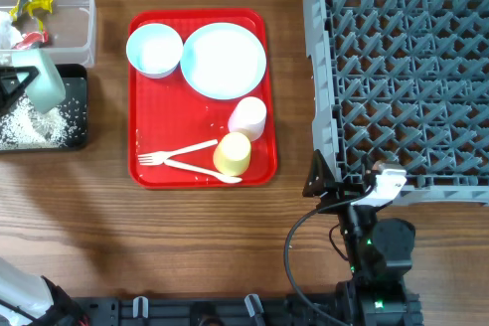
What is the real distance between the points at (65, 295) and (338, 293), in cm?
43.2
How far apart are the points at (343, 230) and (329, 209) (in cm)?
4.0
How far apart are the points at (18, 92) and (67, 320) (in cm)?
37.9
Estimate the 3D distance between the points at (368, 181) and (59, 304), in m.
0.55
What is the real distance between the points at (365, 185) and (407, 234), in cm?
18.5
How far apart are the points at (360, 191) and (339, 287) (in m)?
0.16
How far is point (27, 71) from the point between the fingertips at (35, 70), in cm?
1.4
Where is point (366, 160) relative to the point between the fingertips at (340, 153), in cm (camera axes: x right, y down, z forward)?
4.7, 1.2, 0.6
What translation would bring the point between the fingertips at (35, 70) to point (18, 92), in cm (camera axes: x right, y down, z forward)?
-2.1, 4.1, -2.1
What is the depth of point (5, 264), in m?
0.61
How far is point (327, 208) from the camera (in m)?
0.73
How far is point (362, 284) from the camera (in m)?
0.67
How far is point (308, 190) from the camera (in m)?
0.74
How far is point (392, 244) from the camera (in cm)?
60.2
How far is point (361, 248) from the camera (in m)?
0.65
